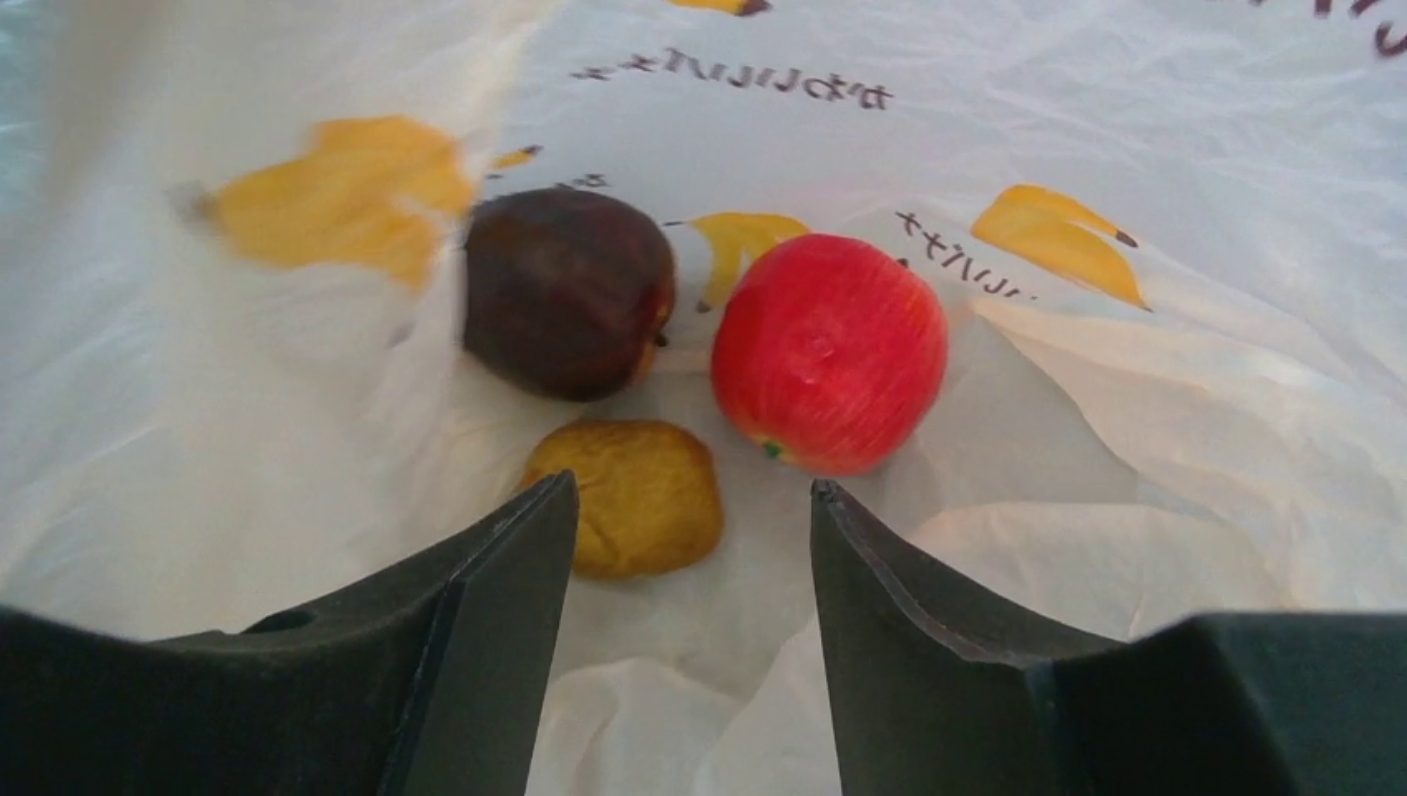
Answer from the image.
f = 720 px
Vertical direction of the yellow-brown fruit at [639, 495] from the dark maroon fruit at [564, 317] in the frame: down
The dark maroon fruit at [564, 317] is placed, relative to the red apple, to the left in this shot.
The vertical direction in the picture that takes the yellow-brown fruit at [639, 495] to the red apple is up.
